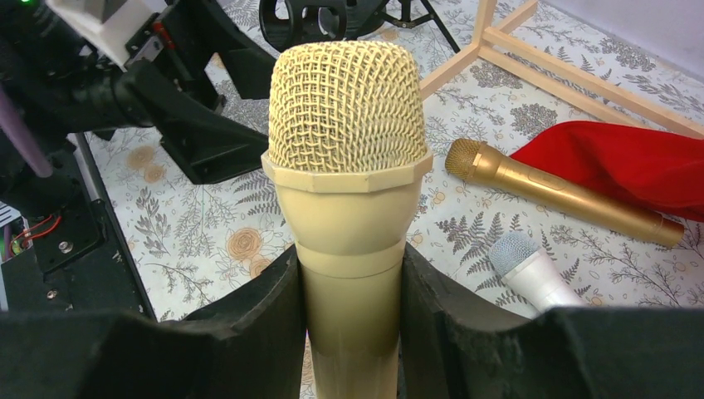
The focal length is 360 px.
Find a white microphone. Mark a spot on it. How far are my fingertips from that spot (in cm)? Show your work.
Where the fingertips would meet: pixel (353, 248), depth ≈ 14.9 cm
White microphone: pixel (524, 265), depth ≈ 31.5 cm
Forward = object depth - fingertip depth = 31.5 - 14.9 = 16.6 cm
Right of the fingertips ≈ 14.9 cm
Down from the fingertips ≈ 3.6 cm
Straight-line distance = √(forward² + right² + down²) = √(16.6² + 14.9² + 3.6²) = 22.6 cm
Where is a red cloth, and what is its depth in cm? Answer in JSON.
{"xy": [637, 164], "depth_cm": 32.5}
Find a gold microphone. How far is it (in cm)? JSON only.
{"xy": [475, 162], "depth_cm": 37.8}
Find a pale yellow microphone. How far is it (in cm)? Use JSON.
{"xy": [348, 157], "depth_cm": 8.8}
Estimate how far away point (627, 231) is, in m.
0.356
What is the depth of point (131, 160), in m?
0.484
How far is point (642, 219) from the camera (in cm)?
34.7
